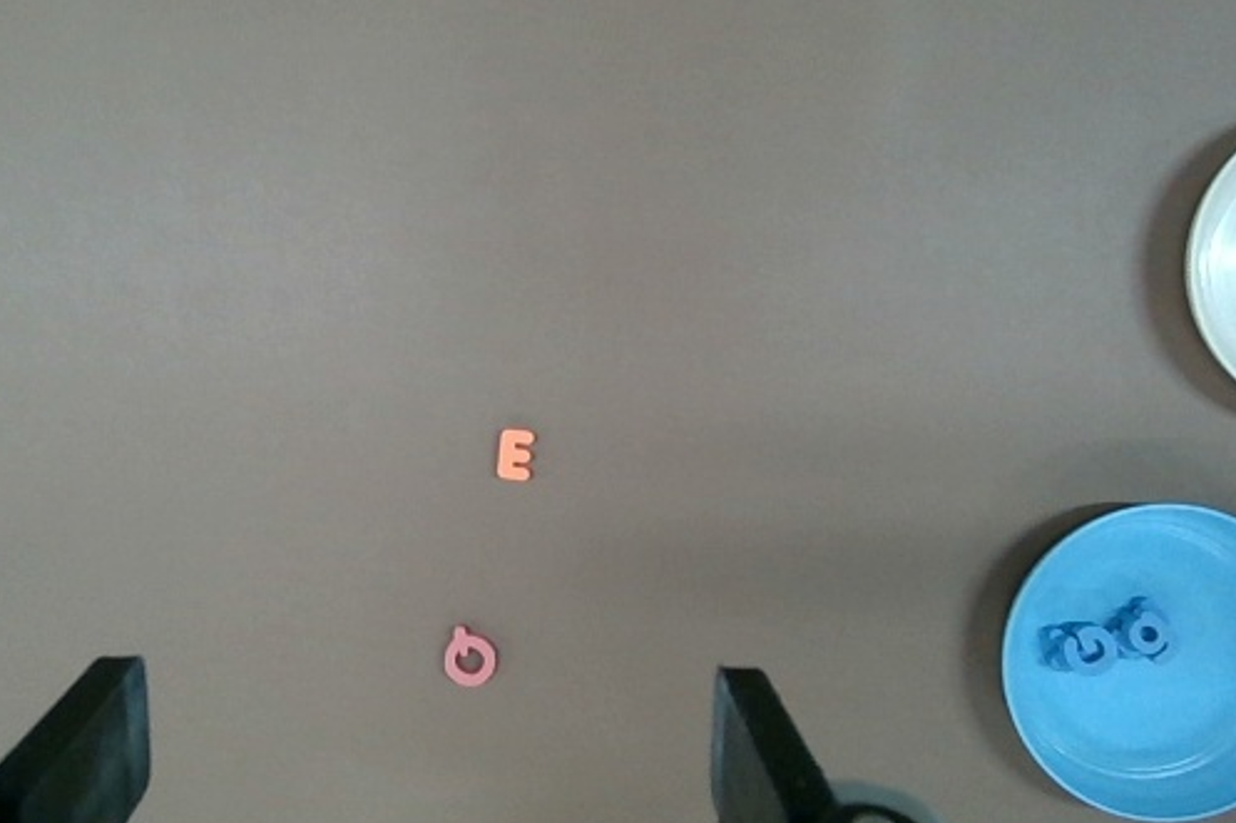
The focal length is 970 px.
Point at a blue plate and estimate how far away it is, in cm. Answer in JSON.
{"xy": [1145, 625], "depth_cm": 59.8}
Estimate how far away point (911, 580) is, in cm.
61.7
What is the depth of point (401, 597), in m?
0.62
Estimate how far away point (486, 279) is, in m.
0.62
